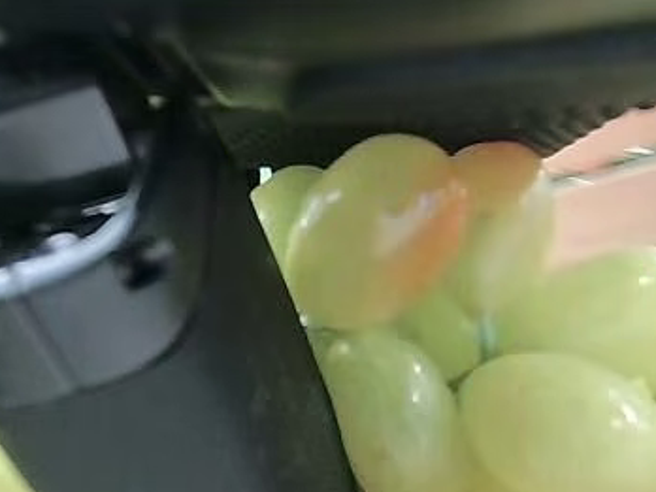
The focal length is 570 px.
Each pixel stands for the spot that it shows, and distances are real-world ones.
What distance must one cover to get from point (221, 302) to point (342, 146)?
0.030m

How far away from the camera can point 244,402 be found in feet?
0.203

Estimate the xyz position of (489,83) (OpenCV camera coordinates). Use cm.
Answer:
(1.6, -1.6, 5.9)

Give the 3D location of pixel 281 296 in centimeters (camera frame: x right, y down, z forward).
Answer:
(-0.6, 0.6, 6.8)

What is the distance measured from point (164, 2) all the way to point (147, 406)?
38 millimetres

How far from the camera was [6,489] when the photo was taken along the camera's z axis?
0.337ft

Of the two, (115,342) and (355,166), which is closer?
(115,342)

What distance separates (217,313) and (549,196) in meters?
0.050

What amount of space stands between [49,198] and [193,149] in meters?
0.015

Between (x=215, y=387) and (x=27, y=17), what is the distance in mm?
37

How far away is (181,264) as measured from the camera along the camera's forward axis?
0.183 feet

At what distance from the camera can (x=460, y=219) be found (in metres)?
0.075

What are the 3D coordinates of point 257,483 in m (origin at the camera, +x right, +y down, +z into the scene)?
(-0.009, 0.028, 0.065)

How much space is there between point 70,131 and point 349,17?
0.027 m

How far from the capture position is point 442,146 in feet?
0.260

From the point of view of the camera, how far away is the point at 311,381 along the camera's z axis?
0.232ft

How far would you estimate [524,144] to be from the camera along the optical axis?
0.257ft

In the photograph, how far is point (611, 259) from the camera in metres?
0.082

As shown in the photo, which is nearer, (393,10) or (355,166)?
(393,10)

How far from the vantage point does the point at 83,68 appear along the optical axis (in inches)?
2.14
